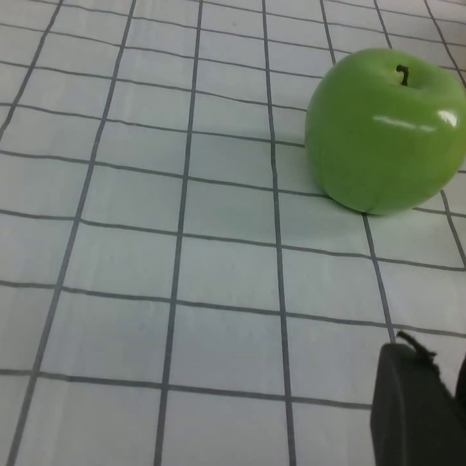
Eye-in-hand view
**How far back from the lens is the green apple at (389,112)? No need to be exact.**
Around 10 inches

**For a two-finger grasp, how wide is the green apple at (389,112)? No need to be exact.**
Around 3 inches

